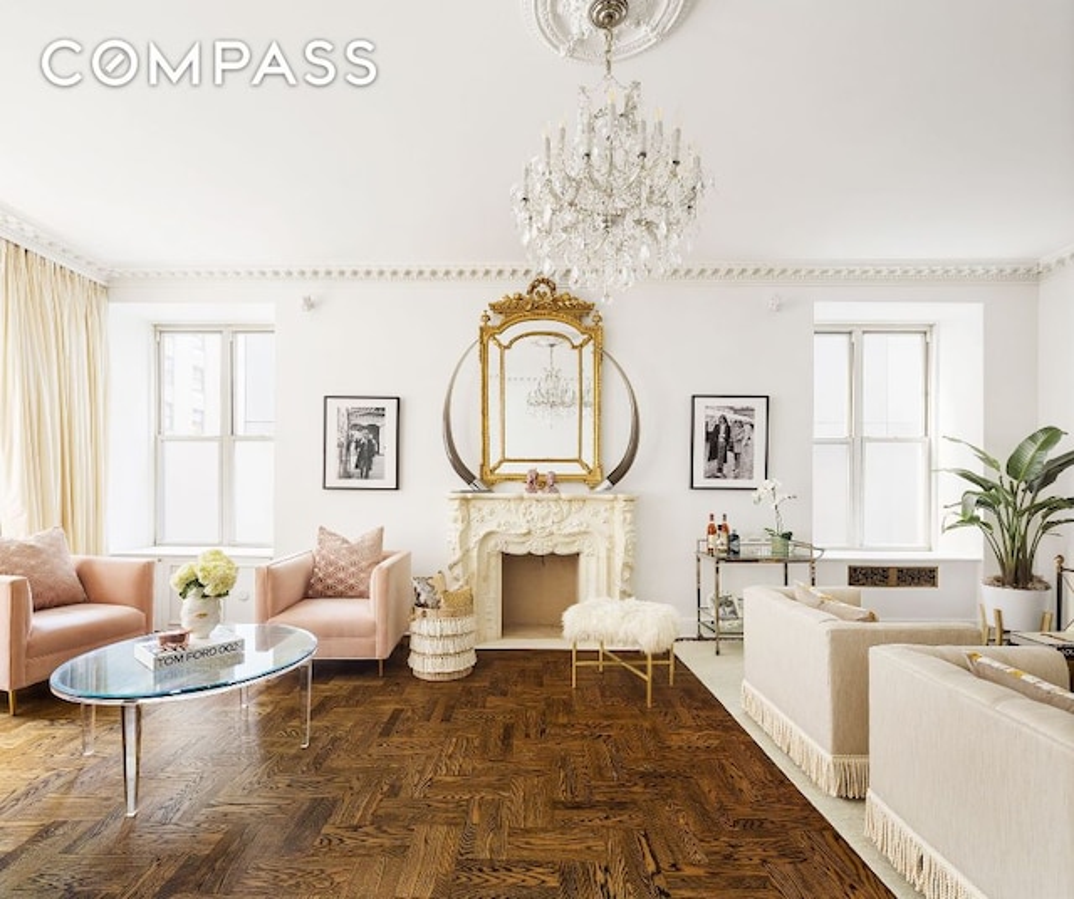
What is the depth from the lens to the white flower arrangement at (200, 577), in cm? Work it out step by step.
Opposite edges: (171, 577), (237, 577)
Real span parallel to the image plane: about 32.5 cm
Span in the image = 237 - 171 = 66 px
Focal length: about 650 px
Depth = focal length * real span / span in the image = 650 * 32.5 / 66 = 320.1 cm
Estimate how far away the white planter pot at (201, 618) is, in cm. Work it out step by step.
Opposite edges: (196, 592), (196, 639)
Real span parallel to the image plane: about 23.6 cm
Span in the image = 639 - 592 = 47 px
Depth = focal length * real span / span in the image = 650 * 23.6 / 47 = 326.4 cm
